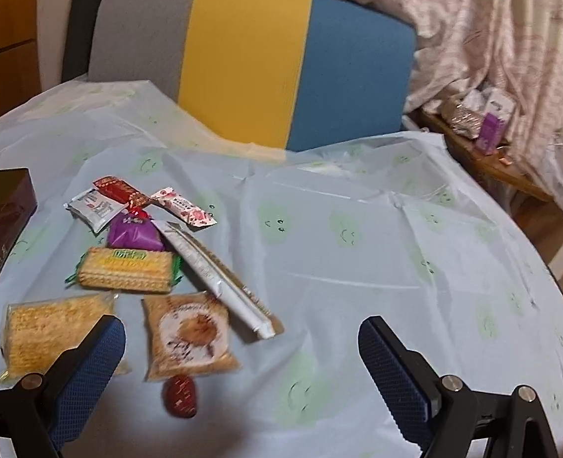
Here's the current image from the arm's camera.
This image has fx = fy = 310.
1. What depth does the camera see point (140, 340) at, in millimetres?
224 mm
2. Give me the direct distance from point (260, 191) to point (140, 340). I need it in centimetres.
26.4 cm
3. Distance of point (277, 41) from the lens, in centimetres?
82.1 cm
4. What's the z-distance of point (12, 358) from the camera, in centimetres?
14.9 cm
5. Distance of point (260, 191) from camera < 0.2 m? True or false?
false
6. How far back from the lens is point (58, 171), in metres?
0.363 m
